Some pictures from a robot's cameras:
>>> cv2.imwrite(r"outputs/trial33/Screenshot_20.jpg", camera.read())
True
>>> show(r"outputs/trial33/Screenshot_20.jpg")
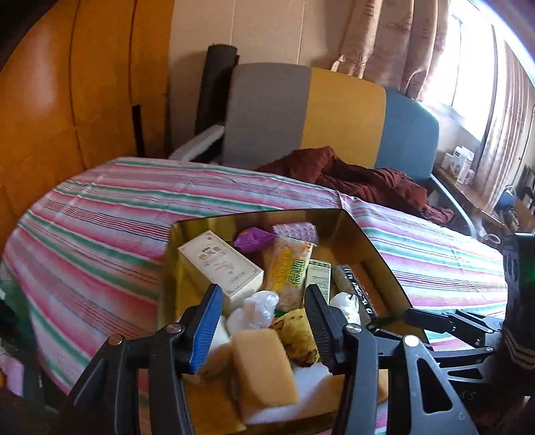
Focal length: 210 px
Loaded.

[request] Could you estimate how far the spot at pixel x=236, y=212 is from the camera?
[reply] 0.384 m.
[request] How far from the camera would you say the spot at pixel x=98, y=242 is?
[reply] 0.293 m.
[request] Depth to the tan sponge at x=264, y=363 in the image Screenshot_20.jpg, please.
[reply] 0.127 m.
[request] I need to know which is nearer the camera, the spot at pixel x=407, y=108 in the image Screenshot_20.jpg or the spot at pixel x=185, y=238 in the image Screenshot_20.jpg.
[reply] The spot at pixel x=185, y=238 in the image Screenshot_20.jpg.
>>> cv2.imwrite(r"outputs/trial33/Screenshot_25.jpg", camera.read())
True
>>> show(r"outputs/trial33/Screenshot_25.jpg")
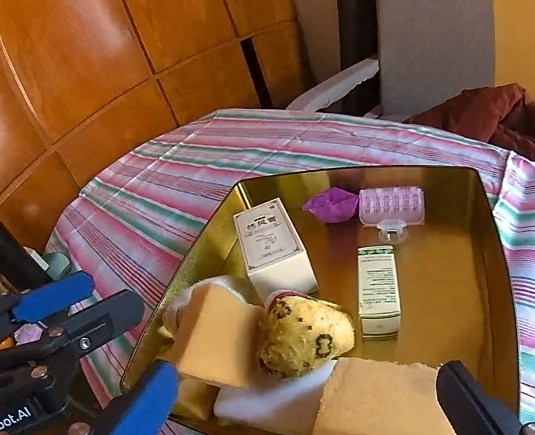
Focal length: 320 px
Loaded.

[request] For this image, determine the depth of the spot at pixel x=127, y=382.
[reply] 0.212 m.
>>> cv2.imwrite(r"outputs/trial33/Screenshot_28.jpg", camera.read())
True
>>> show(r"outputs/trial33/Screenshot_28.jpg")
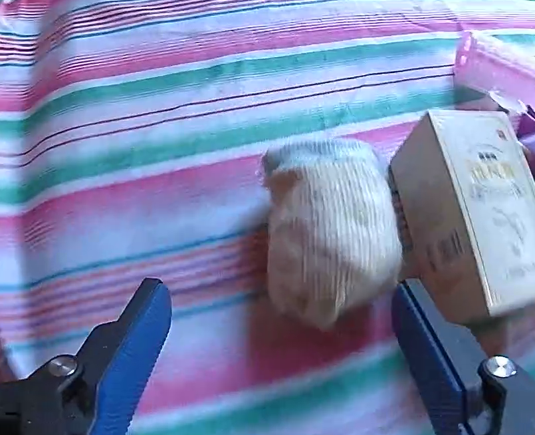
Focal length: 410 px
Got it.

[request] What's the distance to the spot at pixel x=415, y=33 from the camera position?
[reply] 0.263 m.
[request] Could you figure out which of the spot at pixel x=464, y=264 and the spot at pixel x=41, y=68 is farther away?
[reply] The spot at pixel x=41, y=68.
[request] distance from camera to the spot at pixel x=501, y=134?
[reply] 0.176 m.
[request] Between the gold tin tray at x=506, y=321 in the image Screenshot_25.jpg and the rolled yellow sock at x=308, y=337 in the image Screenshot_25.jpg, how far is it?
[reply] 0.136 m.
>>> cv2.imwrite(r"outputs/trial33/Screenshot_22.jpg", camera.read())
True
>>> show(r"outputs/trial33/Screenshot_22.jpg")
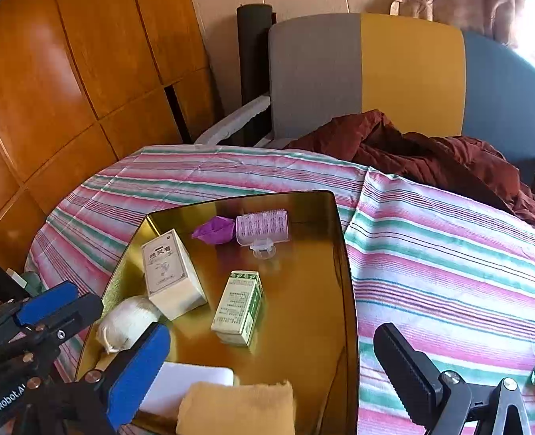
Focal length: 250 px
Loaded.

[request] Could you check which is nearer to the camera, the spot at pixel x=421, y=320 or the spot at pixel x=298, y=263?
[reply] The spot at pixel x=421, y=320.
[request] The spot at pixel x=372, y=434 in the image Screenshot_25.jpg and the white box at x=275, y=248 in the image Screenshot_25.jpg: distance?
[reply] 0.173 m.
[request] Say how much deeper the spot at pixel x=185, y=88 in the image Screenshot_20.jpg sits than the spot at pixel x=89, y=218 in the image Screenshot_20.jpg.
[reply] 0.682 m.
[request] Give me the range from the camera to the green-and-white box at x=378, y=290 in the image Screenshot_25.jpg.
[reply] 0.225 m.
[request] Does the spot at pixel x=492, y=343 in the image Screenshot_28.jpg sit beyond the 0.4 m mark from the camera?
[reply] No.
